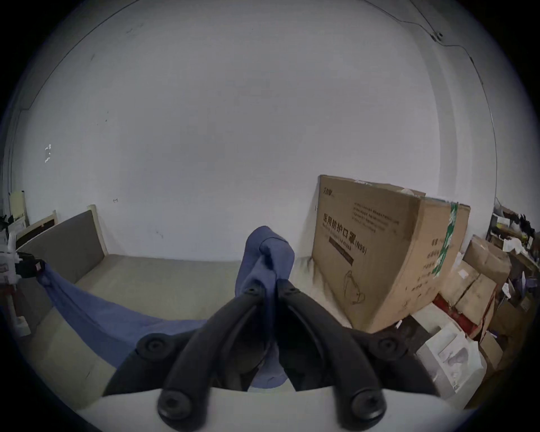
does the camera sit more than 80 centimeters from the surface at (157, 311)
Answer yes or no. no
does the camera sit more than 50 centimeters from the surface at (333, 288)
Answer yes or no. yes
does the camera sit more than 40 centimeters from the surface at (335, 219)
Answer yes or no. yes
